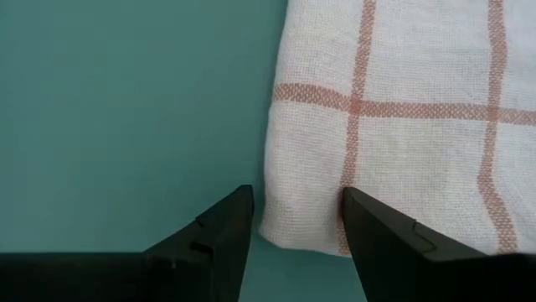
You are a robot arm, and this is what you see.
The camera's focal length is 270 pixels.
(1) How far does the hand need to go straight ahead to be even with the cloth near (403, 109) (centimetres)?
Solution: Approx. 1.5 cm.
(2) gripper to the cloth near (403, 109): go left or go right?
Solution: Right.
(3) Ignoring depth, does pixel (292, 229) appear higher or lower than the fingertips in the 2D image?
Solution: Lower.
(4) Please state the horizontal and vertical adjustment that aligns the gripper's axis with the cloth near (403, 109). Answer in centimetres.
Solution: 4.4 cm to the right, 3.3 cm up.
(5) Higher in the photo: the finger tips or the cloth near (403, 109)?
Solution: The cloth near (403, 109).
